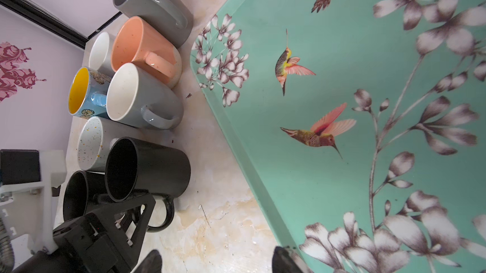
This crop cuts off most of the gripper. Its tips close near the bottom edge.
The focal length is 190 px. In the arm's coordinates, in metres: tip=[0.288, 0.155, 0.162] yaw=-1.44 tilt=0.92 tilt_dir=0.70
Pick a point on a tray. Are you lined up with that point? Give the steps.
Tray: at (384, 216)
Going straight down, the gripper lands at: (289, 228)
Gap right in the image: about 0.082 m
Gap up in the image: about 0.013 m
Image right, in the arm's axes = (cos(yaw), sin(yaw)) = (cos(-1.44), sin(-1.44)) = (0.130, -0.991)
Image up, in the arm's axes = (-sin(yaw), cos(yaw)) = (0.991, 0.130)
Move = gap right * image right + gap up * image up = 0.082 * (0.130, -0.991) + 0.013 * (0.991, 0.130) = (0.024, -0.080) m
Target = tip + move = (0.288, 0.155) + (0.024, -0.080) = (0.312, 0.075) m
Distance to move = sqrt(0.024^2 + (-0.080)^2) = 0.084 m
Lined up (within 0.02 m)? 0.084 >= 0.02, so no
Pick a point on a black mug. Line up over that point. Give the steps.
Black mug: at (146, 168)
Going straight down, the gripper lands at: (289, 228)
Gap right in the image: about -0.146 m
Gap up in the image: about 0.066 m
Image right, in the arm's axes = (cos(yaw), sin(yaw)) = (cos(-1.44), sin(-1.44)) = (0.130, -0.991)
Image up, in the arm's axes = (-sin(yaw), cos(yaw)) = (0.991, 0.130)
Move = gap right * image right + gap up * image up = -0.146 * (0.130, -0.991) + 0.066 * (0.991, 0.130) = (0.046, 0.153) m
Target = tip + move = (0.288, 0.155) + (0.046, 0.153) = (0.334, 0.308) m
Distance to move = sqrt(0.046^2 + 0.153^2) = 0.160 m
Lined up to begin with (within 0.02 m)? 0.160 >= 0.02, so no
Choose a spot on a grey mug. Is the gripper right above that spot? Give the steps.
Grey mug: at (156, 5)
Going straight down, the gripper lands at: (289, 228)
Gap right in the image: about -0.143 m
Gap up in the image: about 0.302 m
Image right, in the arm's axes = (cos(yaw), sin(yaw)) = (cos(-1.44), sin(-1.44)) = (0.130, -0.991)
Image up, in the arm's axes = (-sin(yaw), cos(yaw)) = (0.991, 0.130)
Move = gap right * image right + gap up * image up = -0.143 * (0.130, -0.991) + 0.302 * (0.991, 0.130) = (0.281, 0.181) m
Target = tip + move = (0.288, 0.155) + (0.281, 0.181) = (0.569, 0.336) m
Distance to move = sqrt(0.281^2 + 0.181^2) = 0.334 m
Lined up (within 0.02 m)? 0.334 >= 0.02, so no
